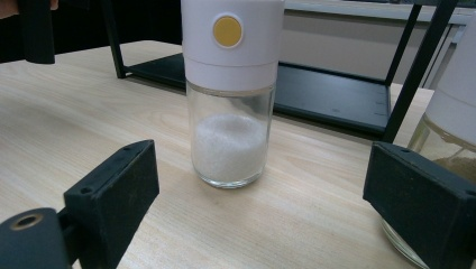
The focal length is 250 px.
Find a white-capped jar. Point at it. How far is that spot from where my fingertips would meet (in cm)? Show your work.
Where the fingertips would meet: at (256, 148), depth ~ 11.2 cm
White-capped jar: at (231, 28), depth ~ 12.1 cm
Ahead = object depth - fingertip depth = 12.1 - 11.2 = 0.9 cm
Right of the fingertips ~ -1.2 cm
Down from the fingertips ~ -5.9 cm
Straight-line distance = sqrt(ahead**2 + right**2 + down**2) = sqrt(0.9**2 + (-1.2)**2 + (-5.9)**2) = 6.1 cm
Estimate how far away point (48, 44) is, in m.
0.242
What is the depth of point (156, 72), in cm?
39.8
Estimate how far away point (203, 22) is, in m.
0.124
